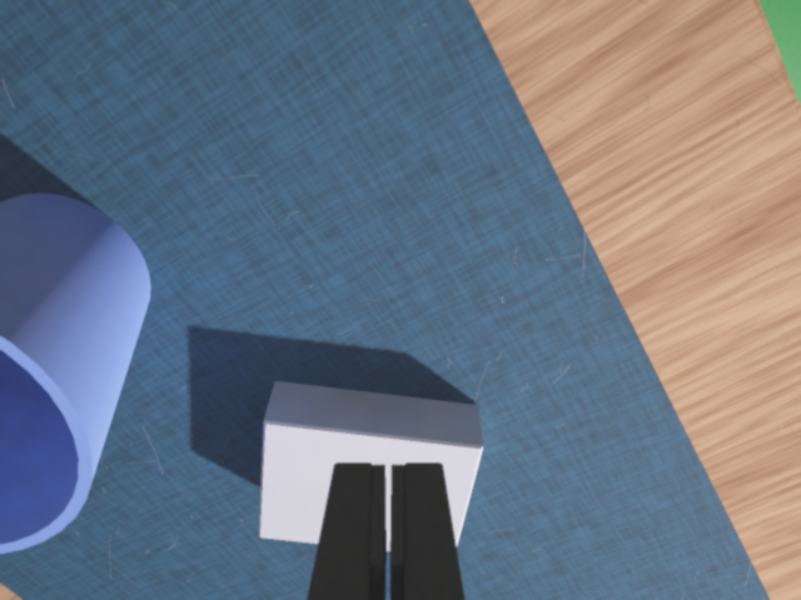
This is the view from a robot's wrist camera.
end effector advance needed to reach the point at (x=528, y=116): 0.10 m
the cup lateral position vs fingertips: Left: 0.07 m
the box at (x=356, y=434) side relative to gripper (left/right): Left
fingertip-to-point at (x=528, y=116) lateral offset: Right: 0.04 m
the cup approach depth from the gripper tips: 0.04 m
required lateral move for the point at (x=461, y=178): Right
